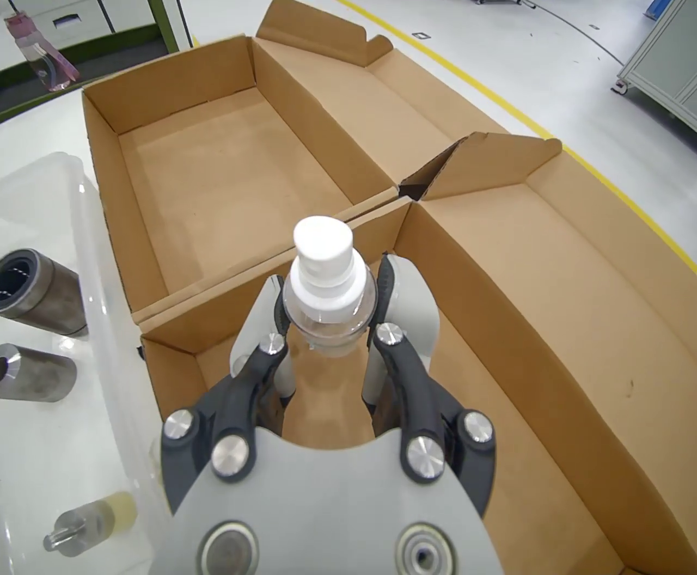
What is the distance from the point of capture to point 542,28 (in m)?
1.996

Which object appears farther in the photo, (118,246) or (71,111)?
(71,111)

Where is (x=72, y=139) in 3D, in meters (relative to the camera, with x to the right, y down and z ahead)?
(-0.371, -0.186, 0.321)

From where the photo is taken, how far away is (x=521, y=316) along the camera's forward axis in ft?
0.534

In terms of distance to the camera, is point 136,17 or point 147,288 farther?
point 136,17

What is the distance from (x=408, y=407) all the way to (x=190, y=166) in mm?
342

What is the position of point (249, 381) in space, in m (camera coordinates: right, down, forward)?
(-0.028, 0.031, 0.075)

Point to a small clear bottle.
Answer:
(322, 245)

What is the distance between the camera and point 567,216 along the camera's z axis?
285mm

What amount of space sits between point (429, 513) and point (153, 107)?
0.457 metres

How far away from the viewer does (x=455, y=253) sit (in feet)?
0.625

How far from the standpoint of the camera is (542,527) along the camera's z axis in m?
0.165

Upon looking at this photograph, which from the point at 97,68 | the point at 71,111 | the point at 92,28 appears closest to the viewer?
the point at 71,111

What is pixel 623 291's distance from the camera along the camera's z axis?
0.240 meters

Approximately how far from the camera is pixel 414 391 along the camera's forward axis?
72mm

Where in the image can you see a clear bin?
[98, 229]

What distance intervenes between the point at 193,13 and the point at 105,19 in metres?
1.082

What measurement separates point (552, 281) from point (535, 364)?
72mm

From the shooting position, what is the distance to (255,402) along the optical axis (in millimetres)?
71
